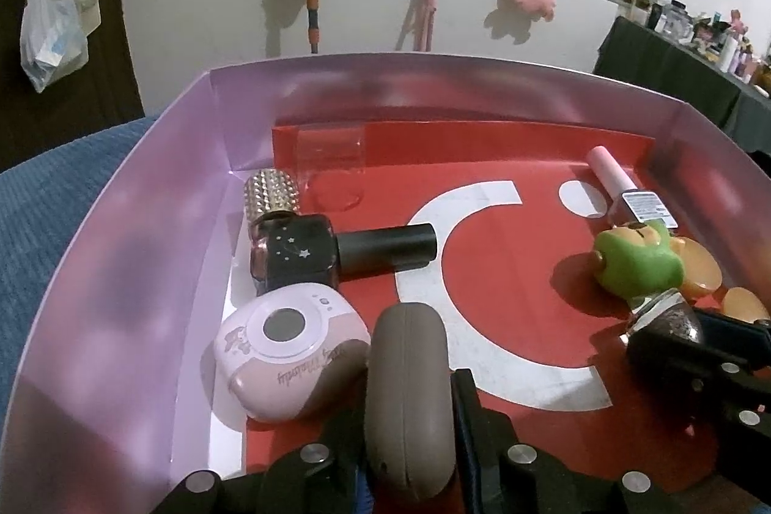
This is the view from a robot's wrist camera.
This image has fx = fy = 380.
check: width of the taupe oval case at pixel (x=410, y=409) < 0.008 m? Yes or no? no
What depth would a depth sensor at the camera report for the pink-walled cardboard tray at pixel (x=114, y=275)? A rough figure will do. about 0.09 m
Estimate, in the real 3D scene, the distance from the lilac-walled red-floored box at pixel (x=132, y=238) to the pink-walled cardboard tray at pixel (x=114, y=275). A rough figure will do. about 0.02 m
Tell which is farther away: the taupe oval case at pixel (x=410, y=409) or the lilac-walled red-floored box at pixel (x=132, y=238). the lilac-walled red-floored box
